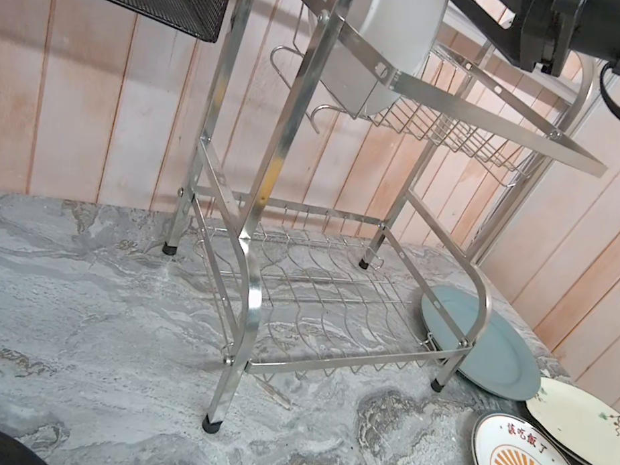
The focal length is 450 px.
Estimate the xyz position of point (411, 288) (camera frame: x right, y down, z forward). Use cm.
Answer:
(17.7, 9.1, 75.4)

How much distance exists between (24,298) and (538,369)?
0.686 meters

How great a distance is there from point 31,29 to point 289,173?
0.347m

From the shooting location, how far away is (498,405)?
60.9 cm

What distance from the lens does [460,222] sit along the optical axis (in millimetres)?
958

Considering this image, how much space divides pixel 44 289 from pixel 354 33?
14.55 inches

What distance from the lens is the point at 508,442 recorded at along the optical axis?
0.545 m

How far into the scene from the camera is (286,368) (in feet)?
1.527

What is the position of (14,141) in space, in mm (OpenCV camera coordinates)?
(-321, -93, 549)

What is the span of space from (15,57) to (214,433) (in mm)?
405

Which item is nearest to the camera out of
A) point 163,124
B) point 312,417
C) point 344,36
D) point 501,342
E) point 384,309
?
point 344,36

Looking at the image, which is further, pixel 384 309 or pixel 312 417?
pixel 384 309

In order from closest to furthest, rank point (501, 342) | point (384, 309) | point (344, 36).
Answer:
1. point (344, 36)
2. point (384, 309)
3. point (501, 342)

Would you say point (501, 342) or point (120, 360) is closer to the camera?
point (120, 360)

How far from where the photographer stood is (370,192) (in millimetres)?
808

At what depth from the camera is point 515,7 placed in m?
0.233

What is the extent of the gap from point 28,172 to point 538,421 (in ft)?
2.319

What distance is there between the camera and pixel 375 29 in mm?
305

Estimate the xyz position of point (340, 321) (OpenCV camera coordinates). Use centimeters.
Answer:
(4.4, 11.4, 60.7)

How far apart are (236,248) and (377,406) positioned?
26.3 cm

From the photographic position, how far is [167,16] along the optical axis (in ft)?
1.291

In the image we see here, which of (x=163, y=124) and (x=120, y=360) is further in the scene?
(x=163, y=124)

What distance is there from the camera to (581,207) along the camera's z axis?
2.766 feet
